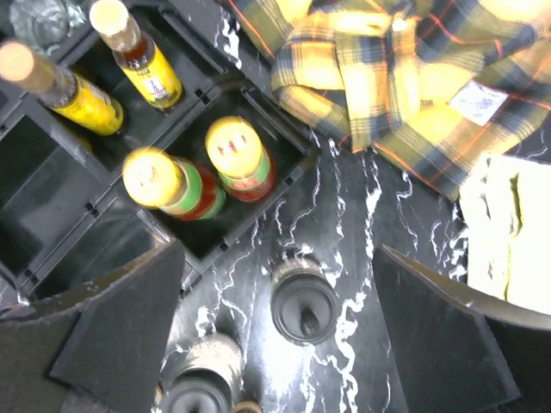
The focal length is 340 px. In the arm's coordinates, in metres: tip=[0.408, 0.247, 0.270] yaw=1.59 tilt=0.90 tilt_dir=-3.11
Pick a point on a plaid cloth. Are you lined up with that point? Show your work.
Plaid cloth: at (368, 70)
Spot straight below the gripper: (281, 233)
Offset right in the picture ≈ 0.094 m
Offset up in the picture ≈ 0.175 m
Picture right, in the arm's axes = (cos(yaw), sin(yaw)) = (cos(1.59), sin(1.59)) = (-0.019, 1.000)
Picture up, in the arm's axes = (-sin(yaw), cos(yaw)) = (-1.000, -0.019)
Move = offset right × picture right + offset up × picture up = 0.094 × (-0.019, 1.000) + 0.175 × (-1.000, -0.019) = (-0.177, 0.091) m
New position = tip + move = (0.408, 0.247) + (-0.177, 0.091) = (0.231, 0.338) m
Distance to move = √((-0.177)² + 0.091²) = 0.199 m
Lined up (within 0.02 m)? 0.199 ≥ 0.02, so no
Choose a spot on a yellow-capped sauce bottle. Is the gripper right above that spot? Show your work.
Yellow-capped sauce bottle: at (139, 56)
Spot straight below the gripper: (281, 233)
Offset right in the picture ≈ -0.118 m
Offset up in the picture ≈ 0.154 m
Picture right, in the arm's axes = (cos(yaw), sin(yaw)) = (cos(1.59), sin(1.59)) = (-0.019, 1.000)
Picture up, in the arm's axes = (-sin(yaw), cos(yaw)) = (-1.000, -0.019)
Move = offset right × picture right + offset up × picture up = -0.118 × (-0.019, 1.000) + 0.154 × (-1.000, -0.019) = (-0.152, -0.121) m
New position = tip + move = (0.408, 0.247) + (-0.152, -0.121) = (0.256, 0.126) m
Distance to move = √((-0.152)² + (-0.121)²) = 0.194 m
Lined up (within 0.02 m)? 0.194 ≥ 0.02, so no
